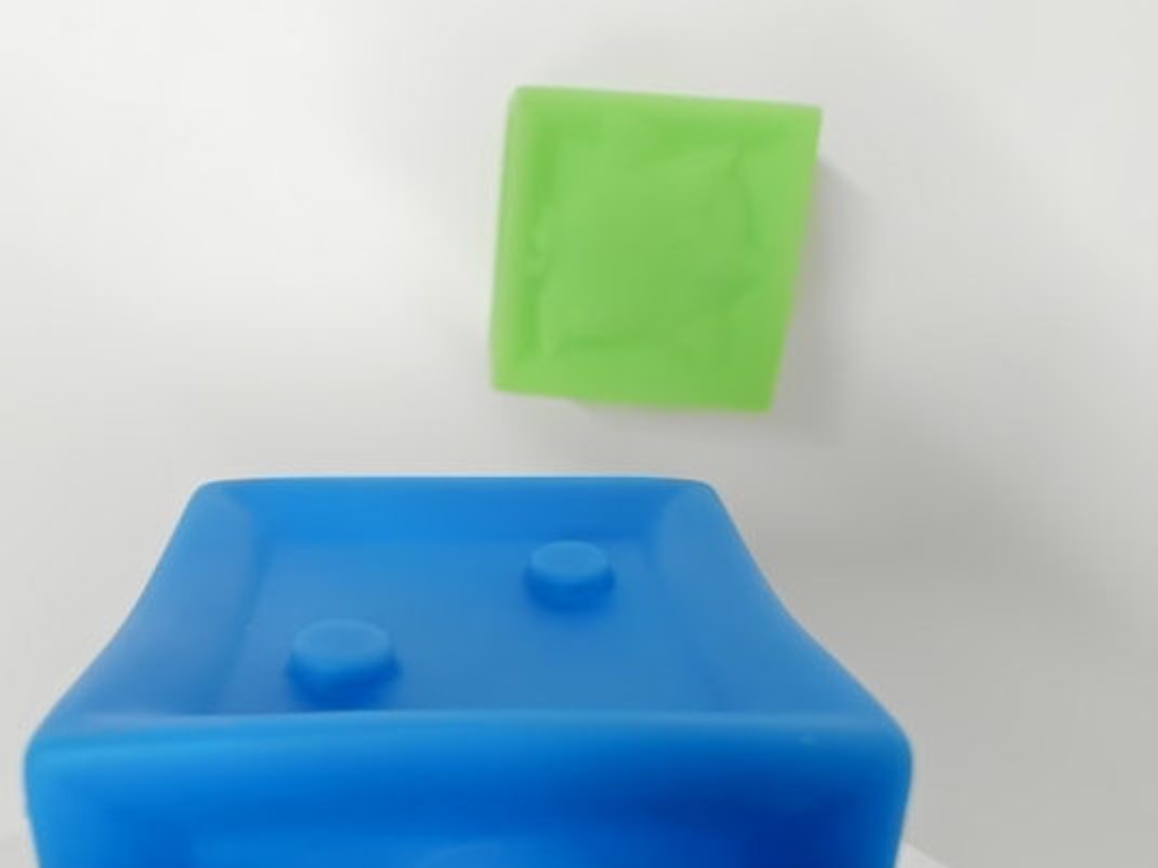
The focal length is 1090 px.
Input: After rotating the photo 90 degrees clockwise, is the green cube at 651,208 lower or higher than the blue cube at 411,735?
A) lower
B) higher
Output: A) lower
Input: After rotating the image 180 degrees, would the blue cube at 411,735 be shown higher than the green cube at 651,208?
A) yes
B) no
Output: A) yes
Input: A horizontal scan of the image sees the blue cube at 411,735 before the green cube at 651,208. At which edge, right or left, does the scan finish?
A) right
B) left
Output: A) right
